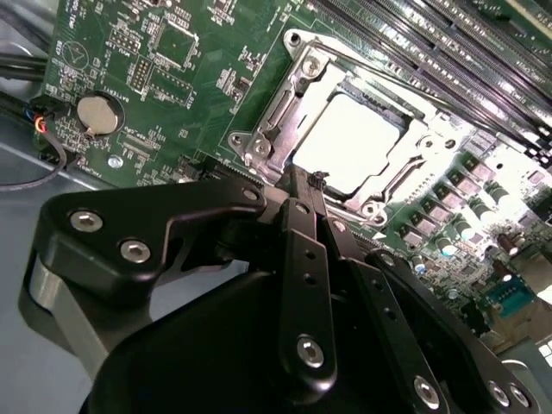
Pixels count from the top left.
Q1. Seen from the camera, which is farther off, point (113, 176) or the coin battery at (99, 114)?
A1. Point (113, 176)

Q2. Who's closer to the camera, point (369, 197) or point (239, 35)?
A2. Point (239, 35)

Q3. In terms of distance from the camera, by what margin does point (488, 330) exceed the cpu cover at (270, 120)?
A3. 4.8 centimeters

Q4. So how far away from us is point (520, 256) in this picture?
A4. 20.9 centimeters

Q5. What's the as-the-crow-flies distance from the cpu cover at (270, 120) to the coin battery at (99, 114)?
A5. 8.5 centimeters

